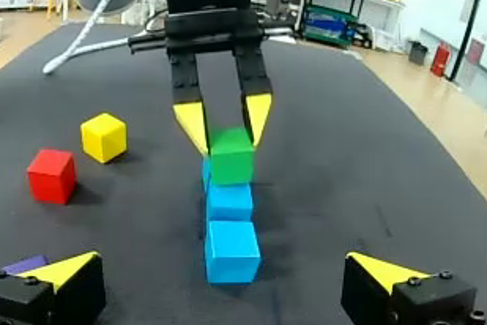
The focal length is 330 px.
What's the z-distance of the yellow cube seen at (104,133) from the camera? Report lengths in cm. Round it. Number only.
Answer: 27
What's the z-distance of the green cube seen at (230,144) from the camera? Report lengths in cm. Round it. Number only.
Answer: 23
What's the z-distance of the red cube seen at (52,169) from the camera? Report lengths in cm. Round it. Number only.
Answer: 22
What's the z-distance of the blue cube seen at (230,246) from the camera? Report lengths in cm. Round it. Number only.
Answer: 20
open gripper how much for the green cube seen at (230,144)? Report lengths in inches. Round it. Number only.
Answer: 1
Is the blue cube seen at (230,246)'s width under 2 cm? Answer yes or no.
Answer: no
